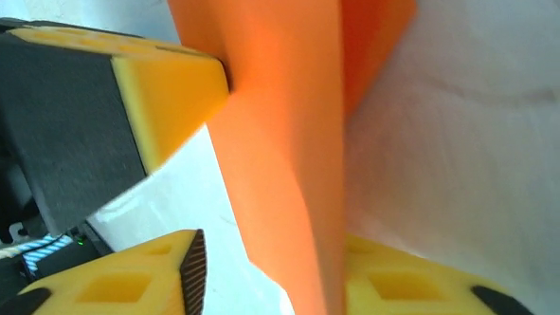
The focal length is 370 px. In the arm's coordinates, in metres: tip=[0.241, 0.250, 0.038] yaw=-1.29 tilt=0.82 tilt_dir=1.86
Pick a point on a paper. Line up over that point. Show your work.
Paper: pixel (266, 21)
Spot straight below the gripper: (325, 197)
Gap right in the picture ≈ -0.024 m
Gap up in the picture ≈ 0.048 m
Picture right, in the arm's axes = (cos(yaw), sin(yaw)) = (cos(-1.29), sin(-1.29)) = (0.277, -0.961)
Picture up, in the arm's axes = (-sin(yaw), cos(yaw)) = (0.961, 0.277)
Move = gap right · picture right + gap up · picture up = -0.024 · (0.277, -0.961) + 0.048 · (0.961, 0.277) = (0.039, 0.036) m
Target = tip + move = (0.241, 0.250) + (0.039, 0.036) = (0.280, 0.286) m
Length of the move = √(0.039² + 0.036²) = 0.053 m
Lined up before the move (within 0.02 m)? 0.053 ≥ 0.02, so no
